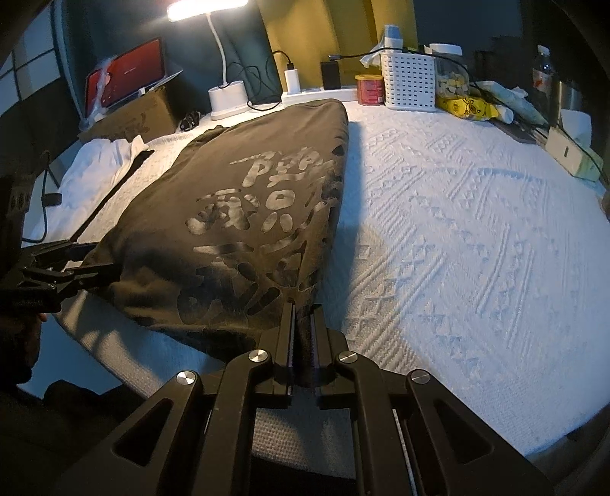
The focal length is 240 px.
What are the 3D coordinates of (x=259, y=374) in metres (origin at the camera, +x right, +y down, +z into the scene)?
(-0.014, 0.042, 0.069)

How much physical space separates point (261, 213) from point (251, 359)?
4.90 inches

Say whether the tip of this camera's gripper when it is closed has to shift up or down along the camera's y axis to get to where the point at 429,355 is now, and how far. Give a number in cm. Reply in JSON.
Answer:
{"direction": "down", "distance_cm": 1.9}

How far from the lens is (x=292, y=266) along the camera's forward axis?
0.464 ft

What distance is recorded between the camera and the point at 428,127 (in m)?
0.282

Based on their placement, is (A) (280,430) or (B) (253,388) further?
(A) (280,430)

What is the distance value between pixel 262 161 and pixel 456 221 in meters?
0.193

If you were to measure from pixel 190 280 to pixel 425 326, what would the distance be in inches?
5.73

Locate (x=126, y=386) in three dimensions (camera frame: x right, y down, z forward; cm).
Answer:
(-11.9, 9.3, 10.5)

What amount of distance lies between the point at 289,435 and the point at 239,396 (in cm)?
5.8

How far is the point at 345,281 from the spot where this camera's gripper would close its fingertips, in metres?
0.032

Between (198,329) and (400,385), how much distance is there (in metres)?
0.104

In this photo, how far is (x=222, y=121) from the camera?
0.450 m

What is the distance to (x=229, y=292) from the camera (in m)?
0.134

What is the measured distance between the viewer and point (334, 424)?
0.288 ft

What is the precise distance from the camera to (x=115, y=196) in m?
0.299

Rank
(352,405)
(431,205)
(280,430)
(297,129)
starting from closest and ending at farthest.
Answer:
(352,405), (280,430), (431,205), (297,129)

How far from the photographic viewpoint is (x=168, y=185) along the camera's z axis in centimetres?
22.9

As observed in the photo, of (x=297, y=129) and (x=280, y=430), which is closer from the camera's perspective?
(x=280, y=430)

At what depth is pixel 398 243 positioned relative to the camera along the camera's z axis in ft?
0.500

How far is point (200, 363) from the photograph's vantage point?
117 millimetres

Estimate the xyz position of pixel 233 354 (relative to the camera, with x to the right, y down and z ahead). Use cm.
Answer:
(-3.6, 5.5, 11.1)

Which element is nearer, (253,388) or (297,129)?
(253,388)

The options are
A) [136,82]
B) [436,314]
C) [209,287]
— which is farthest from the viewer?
[136,82]

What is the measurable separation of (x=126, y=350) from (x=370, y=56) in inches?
22.38

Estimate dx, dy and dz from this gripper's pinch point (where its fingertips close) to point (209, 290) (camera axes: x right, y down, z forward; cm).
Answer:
(-5.8, -1.1, 0.7)

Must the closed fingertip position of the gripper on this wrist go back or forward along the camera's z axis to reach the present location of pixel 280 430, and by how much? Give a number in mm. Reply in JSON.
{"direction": "back", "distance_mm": 40}
